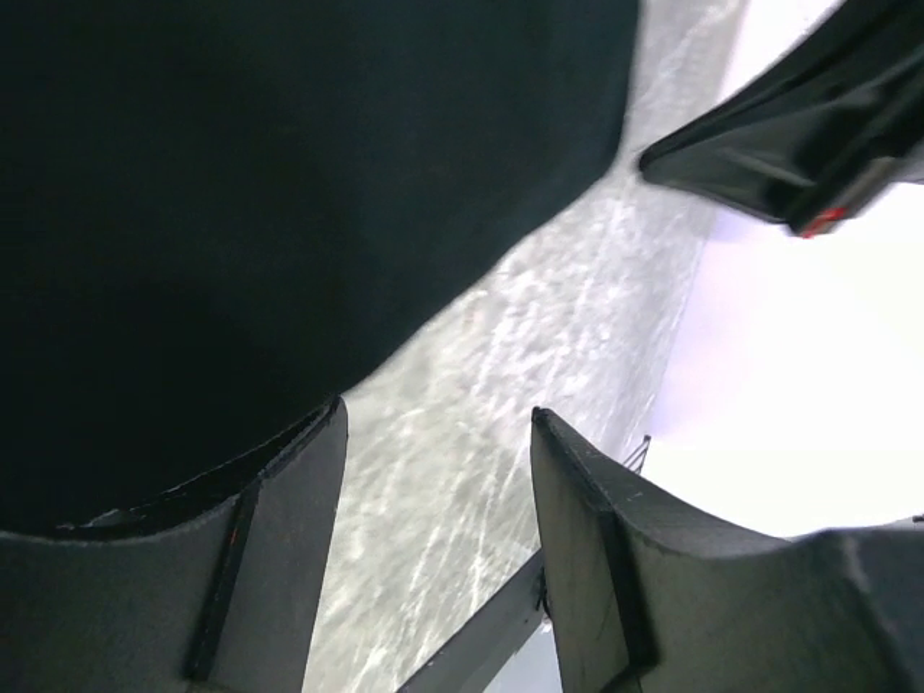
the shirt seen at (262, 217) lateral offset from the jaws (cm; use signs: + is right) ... -4.3
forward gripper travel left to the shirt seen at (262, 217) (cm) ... 3.2
